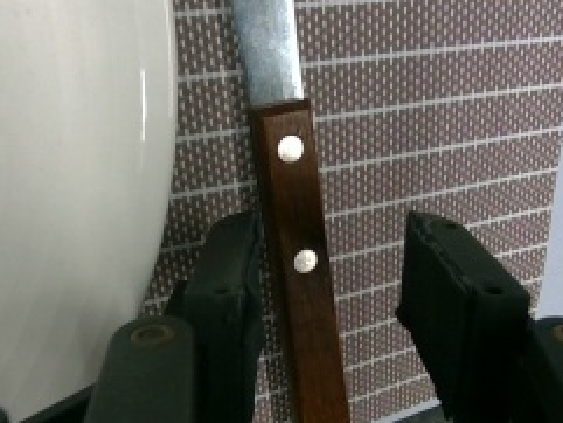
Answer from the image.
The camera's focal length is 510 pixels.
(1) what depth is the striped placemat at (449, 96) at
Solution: 132 millimetres
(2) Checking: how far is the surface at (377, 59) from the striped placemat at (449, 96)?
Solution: 24 millimetres
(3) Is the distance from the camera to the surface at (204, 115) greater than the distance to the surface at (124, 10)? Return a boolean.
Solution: true
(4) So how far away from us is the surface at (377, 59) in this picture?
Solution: 122 millimetres
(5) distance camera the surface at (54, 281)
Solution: 78 millimetres
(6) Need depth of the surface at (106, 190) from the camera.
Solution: 76 millimetres
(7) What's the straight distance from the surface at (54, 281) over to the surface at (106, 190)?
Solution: 17 millimetres
